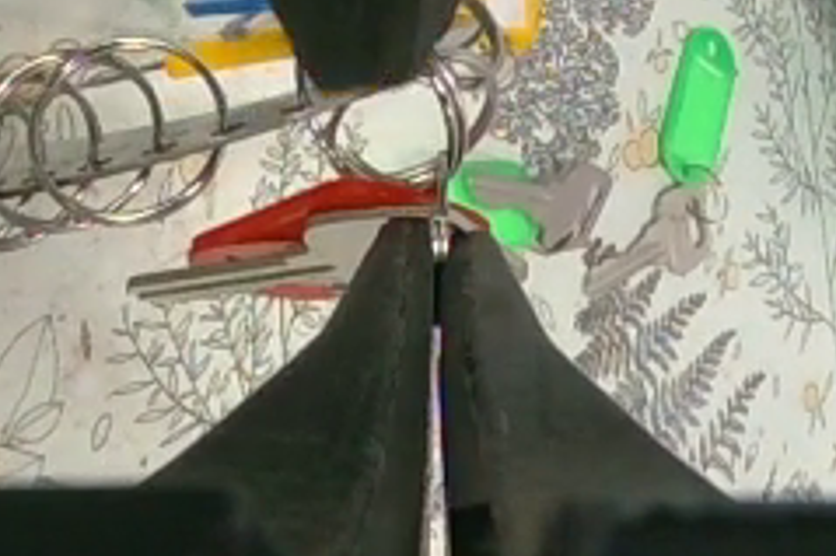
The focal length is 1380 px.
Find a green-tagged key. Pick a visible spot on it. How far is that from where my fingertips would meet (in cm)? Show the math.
Where the fingertips would meet: pixel (440, 257), depth: about 14.9 cm
Green-tagged key: pixel (694, 124), depth: about 39.1 cm
Ahead = object depth - fingertip depth = 39.1 - 14.9 = 24.2 cm
Right of the fingertips: about 7.1 cm
Down from the fingertips: about -0.8 cm
Total distance = sqrt(ahead^2 + right^2 + down^2) = sqrt(24.2^2 + 7.1^2 + (-0.8)^2) = 25.2 cm
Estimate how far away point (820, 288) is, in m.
0.43
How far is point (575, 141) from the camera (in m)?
0.36
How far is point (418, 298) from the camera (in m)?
0.12
